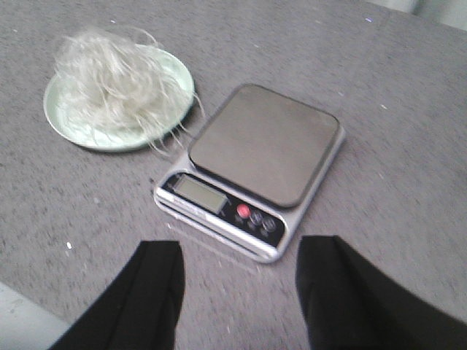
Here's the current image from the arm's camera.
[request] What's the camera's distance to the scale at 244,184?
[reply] Depth: 14.5 in.
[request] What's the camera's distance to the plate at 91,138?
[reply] Depth: 16.7 in.
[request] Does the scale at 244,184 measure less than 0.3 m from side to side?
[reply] Yes
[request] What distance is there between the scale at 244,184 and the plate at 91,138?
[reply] Around 7.6 in, point to point.
